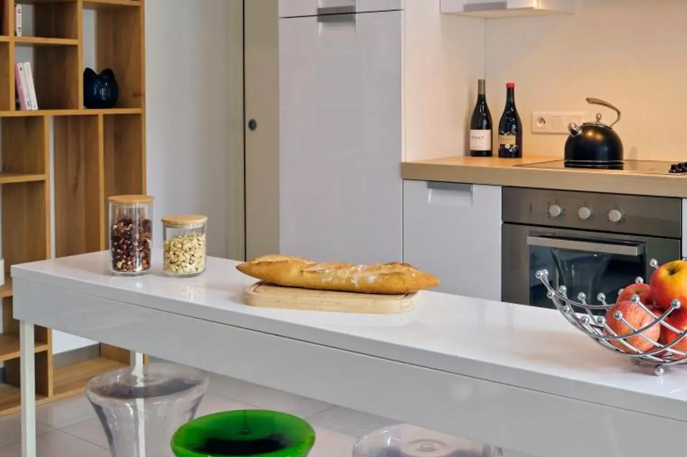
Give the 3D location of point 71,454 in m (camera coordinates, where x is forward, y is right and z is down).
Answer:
(3.35, -0.90, 0.75)

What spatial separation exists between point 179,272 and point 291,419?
1.38 feet

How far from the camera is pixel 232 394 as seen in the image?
3976 mm

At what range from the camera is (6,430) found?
3573 millimetres

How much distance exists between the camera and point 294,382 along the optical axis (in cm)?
185

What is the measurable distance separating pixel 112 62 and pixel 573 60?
1.98m

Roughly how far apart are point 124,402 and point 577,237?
156 centimetres

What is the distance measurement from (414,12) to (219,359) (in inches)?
80.7

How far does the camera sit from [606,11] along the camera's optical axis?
3.72 m

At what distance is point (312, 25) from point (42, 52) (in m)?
1.16

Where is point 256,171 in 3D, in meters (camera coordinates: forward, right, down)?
(4.99, -0.44, -0.29)

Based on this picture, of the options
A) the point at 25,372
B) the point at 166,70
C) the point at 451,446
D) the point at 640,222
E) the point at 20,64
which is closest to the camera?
the point at 451,446

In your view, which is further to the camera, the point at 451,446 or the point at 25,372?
the point at 25,372

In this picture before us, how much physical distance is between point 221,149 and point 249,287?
118 inches

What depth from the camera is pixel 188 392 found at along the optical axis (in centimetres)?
253

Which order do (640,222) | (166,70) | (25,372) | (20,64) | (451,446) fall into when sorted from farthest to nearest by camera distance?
1. (166,70)
2. (20,64)
3. (640,222)
4. (25,372)
5. (451,446)

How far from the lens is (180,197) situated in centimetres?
477

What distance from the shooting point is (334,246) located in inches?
154

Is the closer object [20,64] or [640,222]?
[640,222]

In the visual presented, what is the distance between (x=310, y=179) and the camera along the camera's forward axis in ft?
13.0

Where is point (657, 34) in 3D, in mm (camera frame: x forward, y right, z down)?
(3592, 1154, -714)

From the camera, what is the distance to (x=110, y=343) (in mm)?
2176

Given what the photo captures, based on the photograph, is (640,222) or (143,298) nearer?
(143,298)
